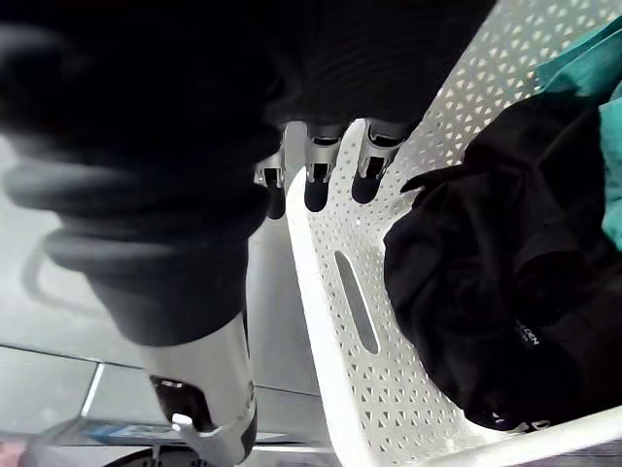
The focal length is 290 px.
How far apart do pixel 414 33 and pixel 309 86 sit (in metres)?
0.023

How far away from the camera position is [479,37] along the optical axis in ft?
0.692

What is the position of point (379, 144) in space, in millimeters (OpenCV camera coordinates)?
(37, -48, 138)

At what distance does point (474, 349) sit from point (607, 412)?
0.377ft

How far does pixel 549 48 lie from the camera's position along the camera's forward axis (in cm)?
21.2

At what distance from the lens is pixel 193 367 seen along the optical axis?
0.215ft

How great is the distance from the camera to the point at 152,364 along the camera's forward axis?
0.211ft

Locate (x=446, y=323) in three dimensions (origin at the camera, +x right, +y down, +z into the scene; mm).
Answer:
(128, 68, 259)

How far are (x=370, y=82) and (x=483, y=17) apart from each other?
0.084ft

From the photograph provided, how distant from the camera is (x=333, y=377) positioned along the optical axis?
21.7 centimetres

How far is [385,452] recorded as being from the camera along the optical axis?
0.194 metres

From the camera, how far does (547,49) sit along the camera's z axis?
0.699 ft

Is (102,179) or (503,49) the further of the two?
(503,49)

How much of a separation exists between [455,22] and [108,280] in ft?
0.279

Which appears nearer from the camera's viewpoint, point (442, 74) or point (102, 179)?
point (102, 179)

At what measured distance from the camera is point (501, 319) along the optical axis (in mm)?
227

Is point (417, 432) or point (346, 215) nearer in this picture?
point (417, 432)
